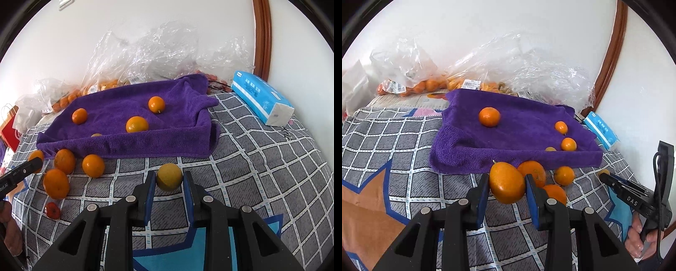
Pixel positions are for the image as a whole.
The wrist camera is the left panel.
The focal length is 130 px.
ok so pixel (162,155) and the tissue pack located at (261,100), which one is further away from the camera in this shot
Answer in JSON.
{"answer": "tissue pack located at (261,100)"}

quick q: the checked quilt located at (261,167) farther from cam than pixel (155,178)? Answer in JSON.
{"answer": true}

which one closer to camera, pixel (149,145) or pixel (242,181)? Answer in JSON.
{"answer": "pixel (242,181)"}

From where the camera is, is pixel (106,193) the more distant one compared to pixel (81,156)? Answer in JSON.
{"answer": false}

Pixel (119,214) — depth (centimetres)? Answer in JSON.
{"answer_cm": 5.8}

